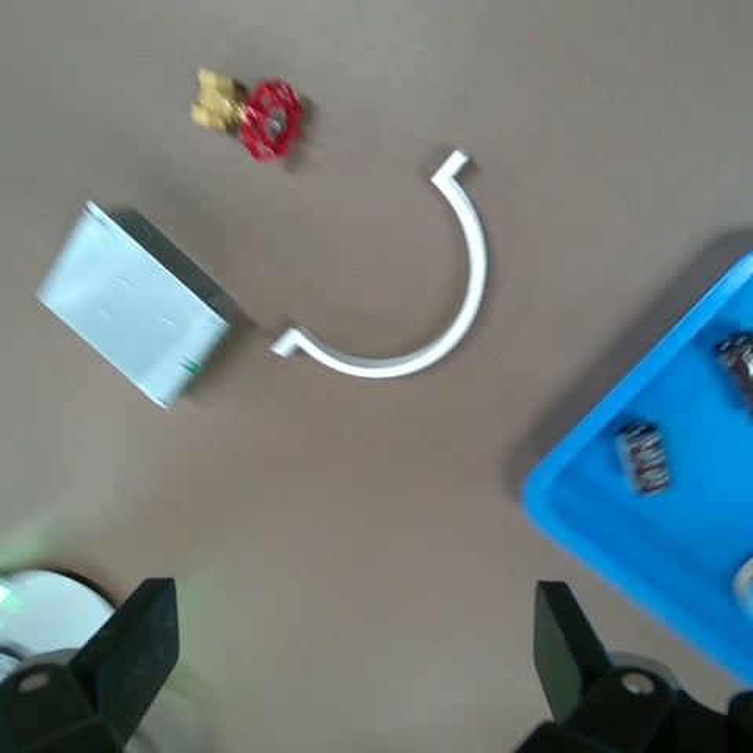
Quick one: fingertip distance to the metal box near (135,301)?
36.9 cm
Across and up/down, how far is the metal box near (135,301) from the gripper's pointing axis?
left: 18.6 cm; up: 9.7 cm
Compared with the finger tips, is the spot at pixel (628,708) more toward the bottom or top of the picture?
bottom
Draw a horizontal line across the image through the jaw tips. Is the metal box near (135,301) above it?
yes
